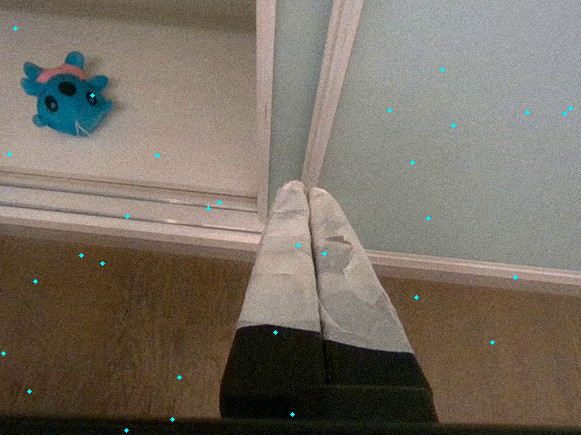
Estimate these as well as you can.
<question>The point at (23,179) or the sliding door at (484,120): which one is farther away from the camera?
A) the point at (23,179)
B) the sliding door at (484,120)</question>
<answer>A</answer>
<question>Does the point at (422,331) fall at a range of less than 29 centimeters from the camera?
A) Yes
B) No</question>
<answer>B</answer>
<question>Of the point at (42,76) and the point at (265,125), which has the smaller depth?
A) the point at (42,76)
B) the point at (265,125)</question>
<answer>B</answer>
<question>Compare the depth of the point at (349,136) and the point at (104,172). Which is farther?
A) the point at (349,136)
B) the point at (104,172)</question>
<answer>B</answer>
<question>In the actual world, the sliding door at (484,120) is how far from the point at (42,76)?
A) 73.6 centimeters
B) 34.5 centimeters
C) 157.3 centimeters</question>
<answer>A</answer>
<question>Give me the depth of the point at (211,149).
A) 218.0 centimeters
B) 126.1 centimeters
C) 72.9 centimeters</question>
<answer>C</answer>
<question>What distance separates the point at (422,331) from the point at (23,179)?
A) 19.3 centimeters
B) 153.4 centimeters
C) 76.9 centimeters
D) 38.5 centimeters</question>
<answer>C</answer>
